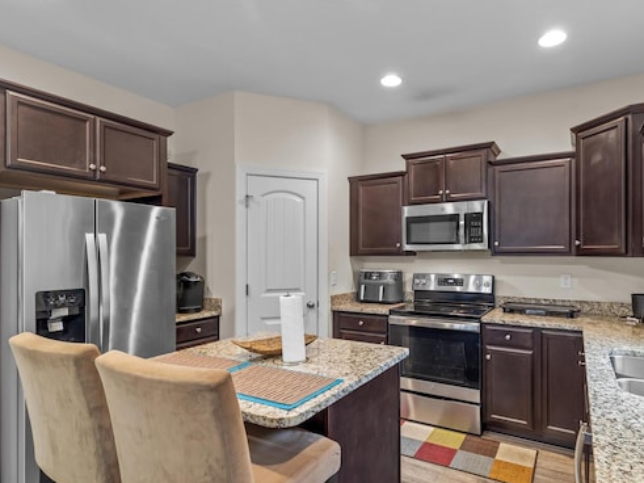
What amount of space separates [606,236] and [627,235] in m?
0.15

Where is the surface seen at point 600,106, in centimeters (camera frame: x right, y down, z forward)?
(230, -111, 305)

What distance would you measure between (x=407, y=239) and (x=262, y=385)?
101 inches

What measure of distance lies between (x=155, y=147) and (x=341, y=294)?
2084 mm

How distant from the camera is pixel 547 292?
324cm

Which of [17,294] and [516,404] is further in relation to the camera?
[516,404]

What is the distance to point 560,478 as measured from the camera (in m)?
2.27

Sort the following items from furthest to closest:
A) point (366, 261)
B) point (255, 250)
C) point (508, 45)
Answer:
1. point (366, 261)
2. point (255, 250)
3. point (508, 45)

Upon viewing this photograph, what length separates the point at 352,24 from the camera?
8.06ft

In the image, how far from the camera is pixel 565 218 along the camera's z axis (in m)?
2.92

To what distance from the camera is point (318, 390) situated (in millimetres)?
1306

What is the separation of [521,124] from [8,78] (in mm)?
3934

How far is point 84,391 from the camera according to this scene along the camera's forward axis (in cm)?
136

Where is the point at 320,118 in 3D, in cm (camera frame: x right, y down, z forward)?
(0, -117, 379)

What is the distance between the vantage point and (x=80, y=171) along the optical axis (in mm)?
2499

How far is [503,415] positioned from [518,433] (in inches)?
6.5

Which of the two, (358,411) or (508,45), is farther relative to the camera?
(508,45)

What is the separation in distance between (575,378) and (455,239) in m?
1.40

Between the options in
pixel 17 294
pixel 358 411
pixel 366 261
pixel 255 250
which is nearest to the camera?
pixel 358 411

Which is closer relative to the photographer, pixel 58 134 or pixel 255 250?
pixel 58 134

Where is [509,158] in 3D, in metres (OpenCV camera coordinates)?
(1.64, -0.72, 3.28)

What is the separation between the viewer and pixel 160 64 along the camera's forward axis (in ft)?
10.1

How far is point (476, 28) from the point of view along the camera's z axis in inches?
94.9
